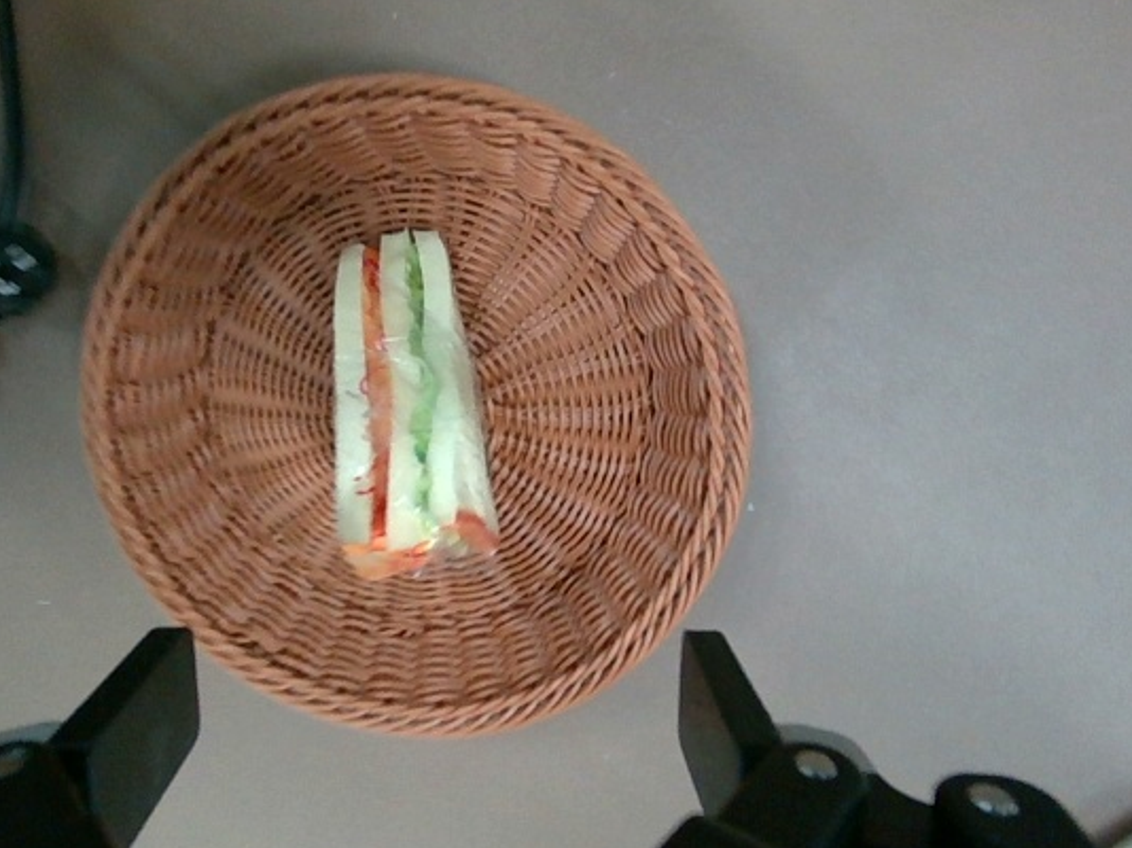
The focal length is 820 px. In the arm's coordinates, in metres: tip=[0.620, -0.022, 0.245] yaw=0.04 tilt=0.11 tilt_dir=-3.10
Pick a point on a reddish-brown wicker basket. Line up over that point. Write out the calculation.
Reddish-brown wicker basket: pixel (592, 297)
Going straight down, the gripper lands at: (531, 410)
Error right in the picture: about 0.028 m
Error up in the picture: about 0.052 m
Picture right, in the arm's axes = (cos(yaw), sin(yaw)) = (cos(0.04), sin(0.04)) = (0.999, 0.040)
Picture up, in the arm's axes = (-sin(yaw), cos(yaw)) = (-0.040, 0.999)
Move = error right * picture right + error up * picture up = 0.028 * (0.999, 0.040) + 0.052 * (-0.040, 0.999) = (0.026, 0.053) m
New position = tip + move = (0.620, -0.022) + (0.026, 0.053) = (0.646, 0.031) m
Distance to move = sqrt(0.026^2 + 0.053^2) = 0.059 m
Lined up before moving (within 0.02 m)? 0.059 >= 0.02, so no
